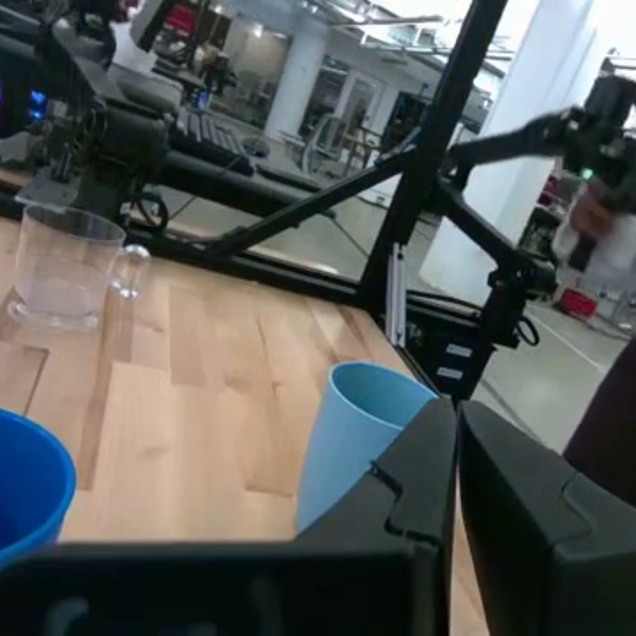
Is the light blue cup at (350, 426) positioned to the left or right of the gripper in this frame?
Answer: left
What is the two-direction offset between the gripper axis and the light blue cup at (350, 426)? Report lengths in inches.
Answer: left: 1.6, down: 4.3
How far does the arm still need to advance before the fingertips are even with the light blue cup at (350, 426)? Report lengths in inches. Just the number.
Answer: 7.4
